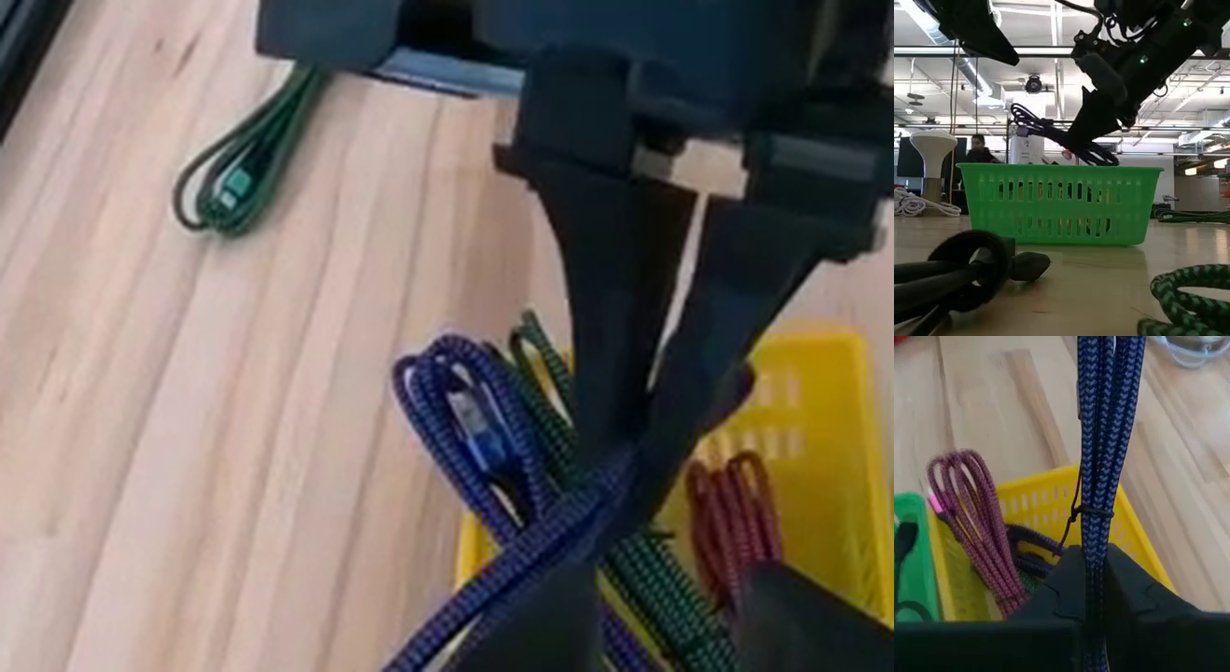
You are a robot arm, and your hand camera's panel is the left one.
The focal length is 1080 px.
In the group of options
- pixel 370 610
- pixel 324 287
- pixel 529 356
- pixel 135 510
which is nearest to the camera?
pixel 529 356

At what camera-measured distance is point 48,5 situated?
23.49 inches

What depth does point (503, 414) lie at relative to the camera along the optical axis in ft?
0.945

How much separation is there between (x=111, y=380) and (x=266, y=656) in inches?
5.66

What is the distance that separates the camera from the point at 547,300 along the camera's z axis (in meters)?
0.404

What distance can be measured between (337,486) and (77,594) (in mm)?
97

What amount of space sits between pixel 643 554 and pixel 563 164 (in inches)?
4.58

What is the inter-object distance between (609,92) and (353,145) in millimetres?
295

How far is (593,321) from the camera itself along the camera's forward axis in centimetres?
21.3

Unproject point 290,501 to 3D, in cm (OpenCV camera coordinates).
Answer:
(-5.3, 5.8, 38.2)

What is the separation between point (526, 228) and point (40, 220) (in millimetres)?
226

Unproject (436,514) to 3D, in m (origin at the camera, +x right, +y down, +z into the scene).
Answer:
(-0.003, 0.060, 0.363)

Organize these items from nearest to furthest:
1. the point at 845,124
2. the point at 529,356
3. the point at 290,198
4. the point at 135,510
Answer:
the point at 845,124 < the point at 529,356 < the point at 135,510 < the point at 290,198

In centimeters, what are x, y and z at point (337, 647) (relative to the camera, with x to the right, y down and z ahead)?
(-3.4, 10.0, 34.4)

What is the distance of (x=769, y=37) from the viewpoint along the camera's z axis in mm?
138

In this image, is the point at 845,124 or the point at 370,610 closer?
the point at 845,124

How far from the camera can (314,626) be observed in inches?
13.79

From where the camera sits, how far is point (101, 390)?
0.438 meters

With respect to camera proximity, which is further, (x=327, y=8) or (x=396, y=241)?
(x=396, y=241)

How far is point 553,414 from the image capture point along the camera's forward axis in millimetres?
293

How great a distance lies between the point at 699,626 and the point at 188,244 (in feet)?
0.962

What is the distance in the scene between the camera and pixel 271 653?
34.9 cm
